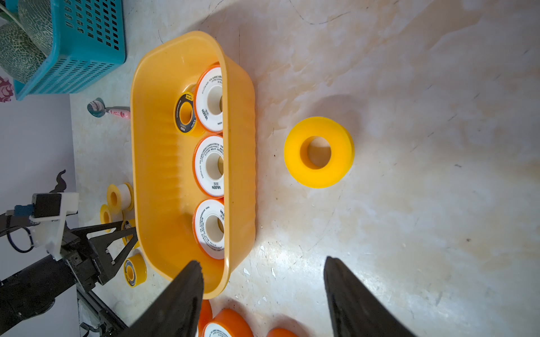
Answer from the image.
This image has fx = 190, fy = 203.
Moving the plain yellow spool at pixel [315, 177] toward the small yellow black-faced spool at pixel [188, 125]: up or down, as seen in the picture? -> up
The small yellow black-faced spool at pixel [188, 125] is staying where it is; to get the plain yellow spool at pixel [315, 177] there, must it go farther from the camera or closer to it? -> farther
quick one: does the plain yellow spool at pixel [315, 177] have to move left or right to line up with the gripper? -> left
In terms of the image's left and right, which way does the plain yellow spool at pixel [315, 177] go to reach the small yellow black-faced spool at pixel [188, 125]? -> left
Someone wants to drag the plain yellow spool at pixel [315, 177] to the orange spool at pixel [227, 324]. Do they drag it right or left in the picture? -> left
